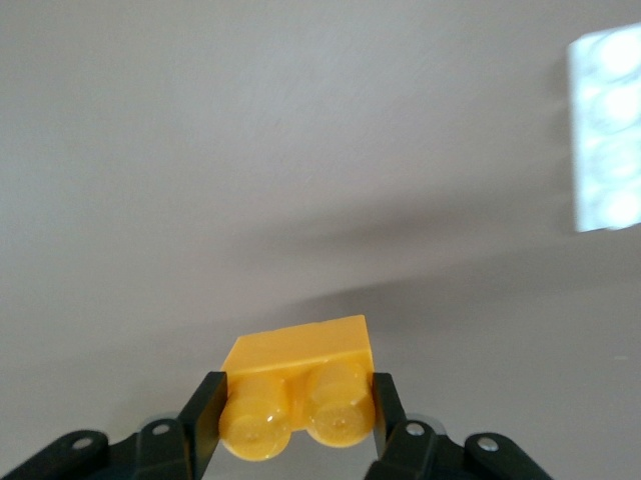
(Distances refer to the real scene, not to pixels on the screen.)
How far does the spot at (38, 358) sit from the spot at (20, 429)? Answer: Around 8.2 centimeters, point to point.
What's the distance between the spot at (193, 239) and the yellow block located at (299, 386)? Answer: Around 18.2 centimeters, point to point.
The spot at (38, 358) is further than the spot at (359, 41) by how much? Answer: 8.3 centimeters farther.
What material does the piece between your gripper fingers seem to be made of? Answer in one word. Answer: Plastic
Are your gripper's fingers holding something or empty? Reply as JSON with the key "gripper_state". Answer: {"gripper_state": "holding something"}
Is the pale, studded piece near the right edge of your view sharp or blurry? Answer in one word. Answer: Blurry
How far away does the yellow block located at (299, 386) sit from the point where this was shot? Answer: It's about 15.4 centimeters away.
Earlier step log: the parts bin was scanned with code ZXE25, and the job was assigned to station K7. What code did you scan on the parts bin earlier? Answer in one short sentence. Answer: The parts bin's code was ZXE25.
